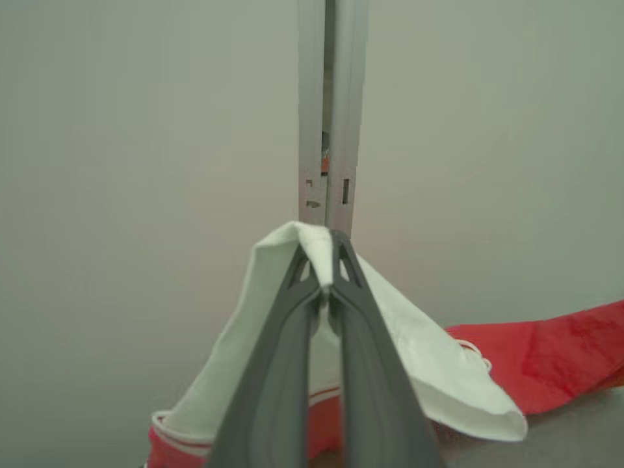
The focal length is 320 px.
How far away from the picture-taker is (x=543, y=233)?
58.2cm

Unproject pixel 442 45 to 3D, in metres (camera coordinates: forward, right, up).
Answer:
(0.387, 0.167, 0.239)

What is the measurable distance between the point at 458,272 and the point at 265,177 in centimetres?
37.1

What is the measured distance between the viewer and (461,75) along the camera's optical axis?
1.353 feet

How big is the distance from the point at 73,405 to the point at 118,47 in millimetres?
418

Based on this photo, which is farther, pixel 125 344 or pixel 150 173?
pixel 125 344

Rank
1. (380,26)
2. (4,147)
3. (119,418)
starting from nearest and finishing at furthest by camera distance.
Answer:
(4,147), (380,26), (119,418)

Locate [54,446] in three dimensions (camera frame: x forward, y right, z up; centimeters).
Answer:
(39.7, -33.2, -27.5)

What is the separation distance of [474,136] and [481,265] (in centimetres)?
22.8

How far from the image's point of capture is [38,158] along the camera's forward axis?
290 millimetres

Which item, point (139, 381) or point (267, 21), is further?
point (139, 381)

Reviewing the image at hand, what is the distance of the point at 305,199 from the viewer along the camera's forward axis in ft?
1.32

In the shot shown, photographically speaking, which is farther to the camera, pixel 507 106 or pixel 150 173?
pixel 507 106

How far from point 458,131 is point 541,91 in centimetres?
16.6

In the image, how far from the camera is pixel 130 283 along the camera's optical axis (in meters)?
0.36

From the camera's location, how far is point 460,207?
491mm

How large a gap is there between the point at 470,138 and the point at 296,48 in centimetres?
28.4

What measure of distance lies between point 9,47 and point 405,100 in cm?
40.7

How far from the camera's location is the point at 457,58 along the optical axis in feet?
1.32

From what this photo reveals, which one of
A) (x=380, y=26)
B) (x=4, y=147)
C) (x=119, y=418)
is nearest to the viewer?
(x=4, y=147)

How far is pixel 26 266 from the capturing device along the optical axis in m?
0.32

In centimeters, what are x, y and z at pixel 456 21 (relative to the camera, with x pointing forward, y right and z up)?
(38.1, 18.3, 26.8)

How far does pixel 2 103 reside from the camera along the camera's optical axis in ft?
0.87
